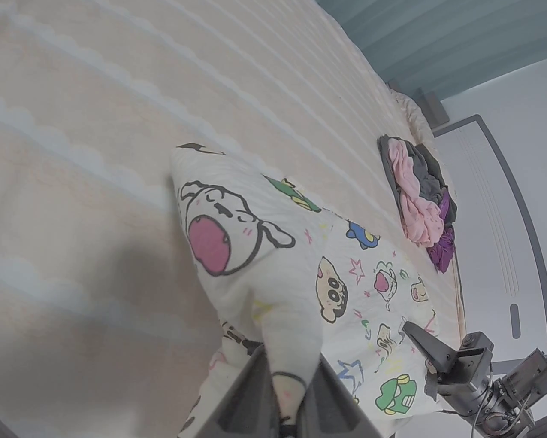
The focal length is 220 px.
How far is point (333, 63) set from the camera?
503mm

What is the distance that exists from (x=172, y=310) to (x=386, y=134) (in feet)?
2.330

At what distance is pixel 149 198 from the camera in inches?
5.30

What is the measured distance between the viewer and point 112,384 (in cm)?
8.3

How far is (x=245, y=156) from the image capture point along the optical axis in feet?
0.661

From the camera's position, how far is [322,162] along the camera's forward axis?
29.2 centimetres

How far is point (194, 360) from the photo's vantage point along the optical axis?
11.6cm

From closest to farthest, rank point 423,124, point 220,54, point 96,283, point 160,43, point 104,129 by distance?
point 96,283 → point 104,129 → point 160,43 → point 220,54 → point 423,124

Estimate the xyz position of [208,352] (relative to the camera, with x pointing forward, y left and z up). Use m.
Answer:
(0.124, 0.042, -0.083)

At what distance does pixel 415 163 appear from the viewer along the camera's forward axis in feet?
1.701

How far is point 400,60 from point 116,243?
1.763m

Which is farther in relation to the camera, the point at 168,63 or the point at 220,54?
the point at 220,54

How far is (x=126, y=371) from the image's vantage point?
0.090 metres

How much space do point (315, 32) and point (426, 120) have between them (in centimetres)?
109.5

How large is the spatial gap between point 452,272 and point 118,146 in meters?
1.291

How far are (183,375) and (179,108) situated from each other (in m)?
0.195

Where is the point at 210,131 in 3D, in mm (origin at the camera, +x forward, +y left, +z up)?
(184, 54, 76)

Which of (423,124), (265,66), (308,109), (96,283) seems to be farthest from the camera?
(423,124)

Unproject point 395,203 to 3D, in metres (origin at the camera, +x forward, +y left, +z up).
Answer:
(0.469, -0.279, 0.039)

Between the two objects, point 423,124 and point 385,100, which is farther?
point 423,124

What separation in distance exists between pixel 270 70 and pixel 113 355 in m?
0.346

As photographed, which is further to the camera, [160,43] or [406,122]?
[406,122]

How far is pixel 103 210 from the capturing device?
0.113 m
